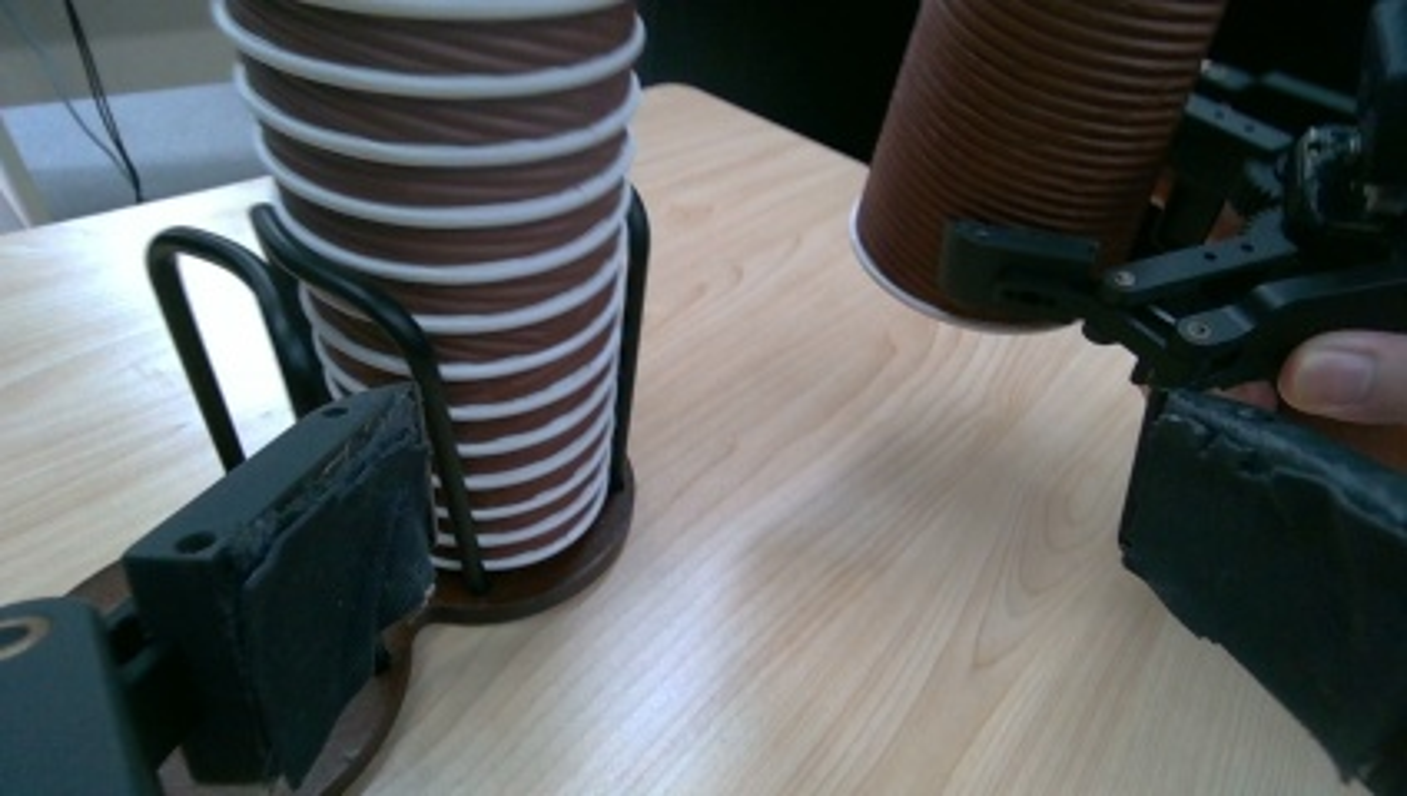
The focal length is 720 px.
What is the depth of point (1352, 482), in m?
0.063
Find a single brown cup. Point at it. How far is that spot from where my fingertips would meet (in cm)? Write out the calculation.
Where the fingertips would meet: at (769, 439), depth ≈ 11.2 cm
Single brown cup: at (1030, 134), depth ≈ 18.3 cm
Forward = object depth - fingertip depth = 18.3 - 11.2 = 7.1 cm
Right of the fingertips ≈ 7.4 cm
Down from the fingertips ≈ -7.4 cm
Total distance = √(forward² + right² + down²) = √(7.1² + 7.4² + (-7.4)²) = 12.6 cm
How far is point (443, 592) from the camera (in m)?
0.232
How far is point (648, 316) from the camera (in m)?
0.383
